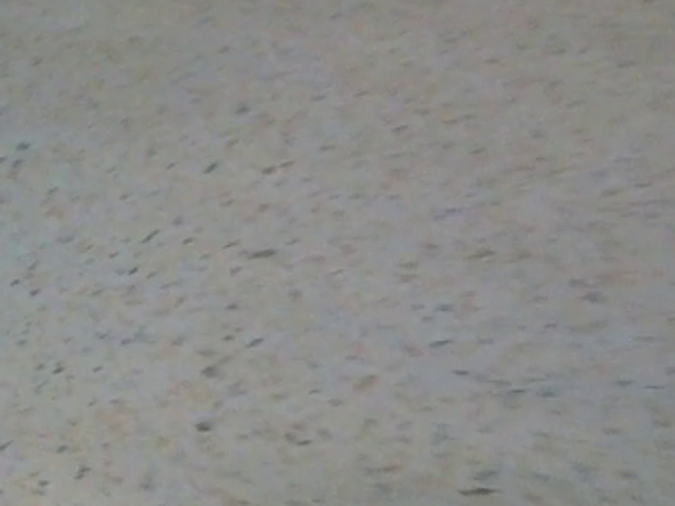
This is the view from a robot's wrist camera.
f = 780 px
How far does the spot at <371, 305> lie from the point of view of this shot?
That's 9.0 inches.
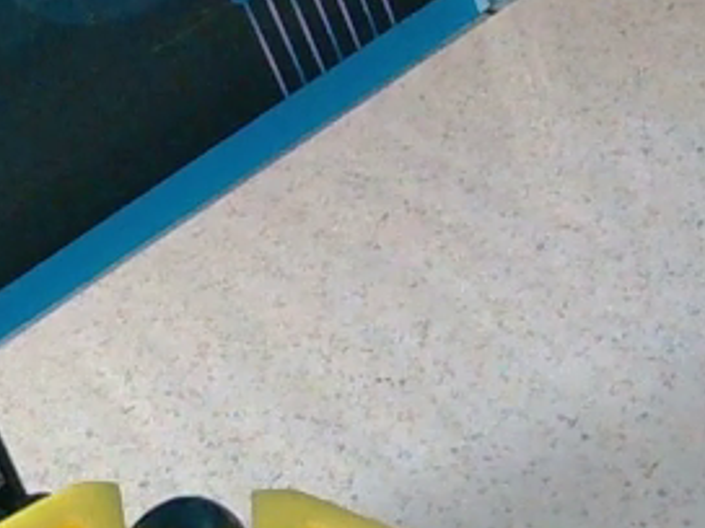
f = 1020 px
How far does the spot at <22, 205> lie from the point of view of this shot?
That's 28.2 inches.
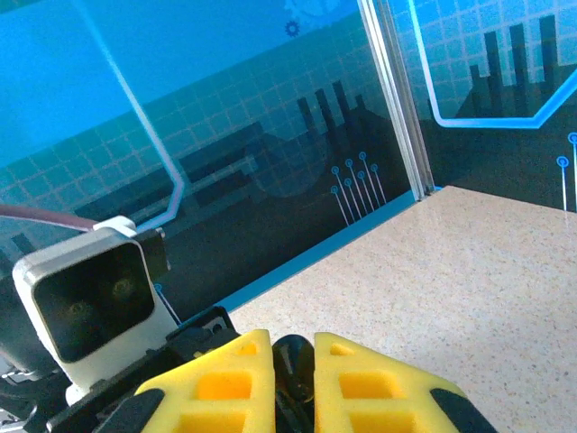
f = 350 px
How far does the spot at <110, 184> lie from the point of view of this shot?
That's 25.0 inches.
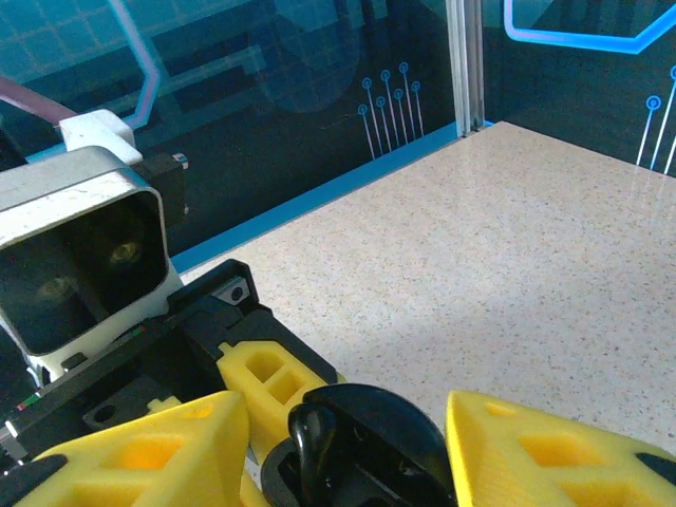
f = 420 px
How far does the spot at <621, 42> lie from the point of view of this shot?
That's 20.1 inches.
